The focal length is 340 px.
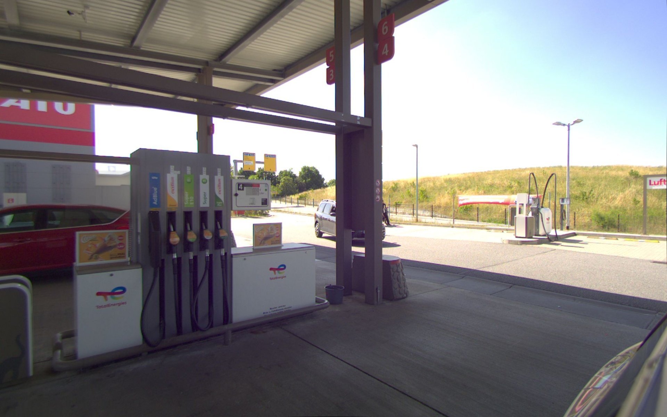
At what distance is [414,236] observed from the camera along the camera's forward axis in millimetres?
15805

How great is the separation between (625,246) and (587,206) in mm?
27453

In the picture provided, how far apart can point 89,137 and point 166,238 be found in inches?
1074

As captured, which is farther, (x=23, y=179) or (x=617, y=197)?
(x=617, y=197)

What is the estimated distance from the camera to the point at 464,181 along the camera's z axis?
5281cm

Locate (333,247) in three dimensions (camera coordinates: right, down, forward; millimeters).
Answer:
(142, 1417, 11723)

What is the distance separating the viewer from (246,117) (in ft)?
14.9

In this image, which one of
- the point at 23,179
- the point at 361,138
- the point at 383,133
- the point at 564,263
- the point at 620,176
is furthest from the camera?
the point at 620,176

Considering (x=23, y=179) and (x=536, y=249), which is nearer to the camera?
(x=536, y=249)

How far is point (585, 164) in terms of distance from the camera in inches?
2338

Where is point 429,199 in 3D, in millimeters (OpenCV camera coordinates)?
(14213, -719, 48597)

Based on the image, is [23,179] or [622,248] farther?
[23,179]

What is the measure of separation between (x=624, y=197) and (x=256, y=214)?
118 ft

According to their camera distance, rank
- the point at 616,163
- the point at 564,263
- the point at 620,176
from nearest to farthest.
the point at 564,263 → the point at 620,176 → the point at 616,163

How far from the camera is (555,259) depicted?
9.31m

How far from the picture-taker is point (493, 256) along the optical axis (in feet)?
31.8

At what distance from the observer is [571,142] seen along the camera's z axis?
1629cm

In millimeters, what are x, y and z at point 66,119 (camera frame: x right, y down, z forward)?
(-18435, -5753, 24257)

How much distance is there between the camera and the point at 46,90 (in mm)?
3414

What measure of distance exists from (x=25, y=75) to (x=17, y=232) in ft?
14.1

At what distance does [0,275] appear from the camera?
5.96 m

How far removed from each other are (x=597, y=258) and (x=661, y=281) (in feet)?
9.39

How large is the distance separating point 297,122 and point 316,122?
13.1 inches
